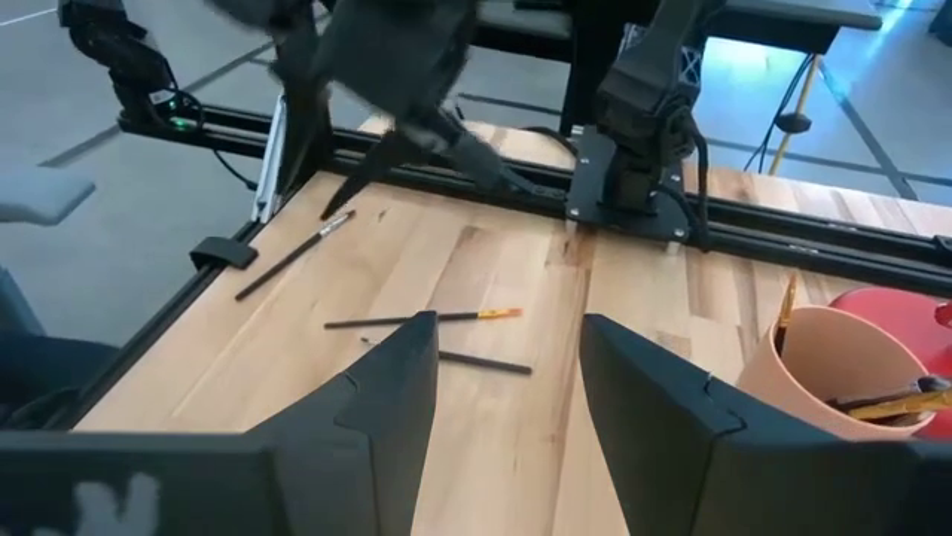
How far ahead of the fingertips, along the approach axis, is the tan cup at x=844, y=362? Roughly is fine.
14 cm

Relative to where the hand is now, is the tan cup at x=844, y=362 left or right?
right

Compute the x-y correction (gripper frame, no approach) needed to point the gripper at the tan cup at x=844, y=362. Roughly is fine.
right 20 cm and down 9 cm

